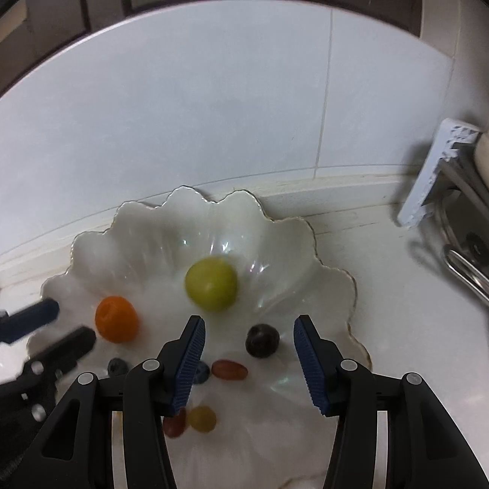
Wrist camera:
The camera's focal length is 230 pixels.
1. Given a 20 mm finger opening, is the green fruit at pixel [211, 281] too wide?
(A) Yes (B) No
A
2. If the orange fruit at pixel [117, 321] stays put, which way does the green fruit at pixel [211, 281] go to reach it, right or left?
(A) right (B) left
B
